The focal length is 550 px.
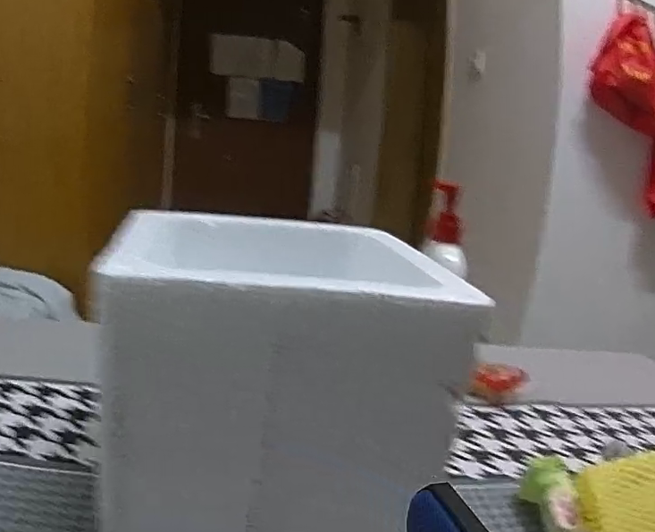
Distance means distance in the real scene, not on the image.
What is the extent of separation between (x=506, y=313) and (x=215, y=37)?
295.8 cm

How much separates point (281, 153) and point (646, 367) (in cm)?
346.1

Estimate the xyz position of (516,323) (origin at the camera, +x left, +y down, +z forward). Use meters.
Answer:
(-0.585, 0.157, 1.615)

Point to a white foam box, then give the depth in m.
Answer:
[281,394], 0.235 m

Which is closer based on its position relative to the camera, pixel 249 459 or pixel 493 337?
pixel 249 459

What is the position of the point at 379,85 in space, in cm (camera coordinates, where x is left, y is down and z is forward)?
(-33.9, -103.4, 307.3)

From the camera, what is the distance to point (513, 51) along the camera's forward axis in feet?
5.46

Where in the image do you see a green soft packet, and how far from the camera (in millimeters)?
(549, 492), 332 millimeters

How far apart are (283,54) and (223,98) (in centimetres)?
54.6

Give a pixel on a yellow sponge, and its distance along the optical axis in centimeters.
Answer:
(634, 501), 31.1 centimeters

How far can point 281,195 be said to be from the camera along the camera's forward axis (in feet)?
13.17

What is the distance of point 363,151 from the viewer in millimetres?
3340

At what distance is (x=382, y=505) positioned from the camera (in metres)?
0.27

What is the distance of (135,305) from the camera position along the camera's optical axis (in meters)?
0.21

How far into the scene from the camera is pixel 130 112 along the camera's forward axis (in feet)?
6.63

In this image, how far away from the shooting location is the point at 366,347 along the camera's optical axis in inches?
9.37

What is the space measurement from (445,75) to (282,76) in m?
1.88

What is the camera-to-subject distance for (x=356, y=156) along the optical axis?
138.33 inches

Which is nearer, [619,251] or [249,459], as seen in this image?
[249,459]

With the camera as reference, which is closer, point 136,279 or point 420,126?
point 136,279
